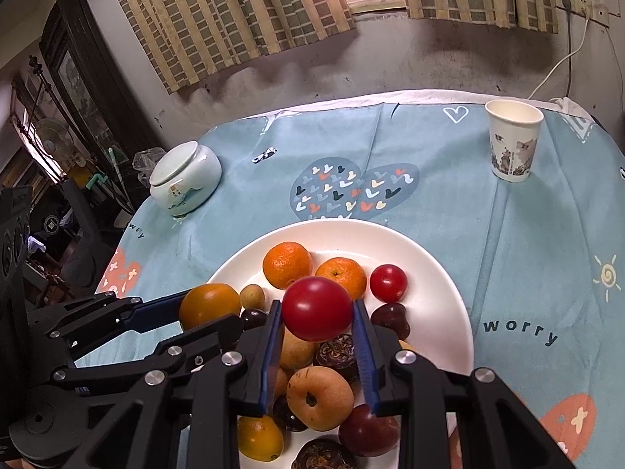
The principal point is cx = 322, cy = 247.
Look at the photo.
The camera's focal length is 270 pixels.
Report x, y, z in cm for the white jar, relative to the camera, with axes x right, y down, z forward.
(-20.8, -10.2, 37.5)
Where would the paper cup be in the camera's coordinate system (x right, y down, z forward)? Give x, y, z in cm.
(19.5, -11.8, 19.5)
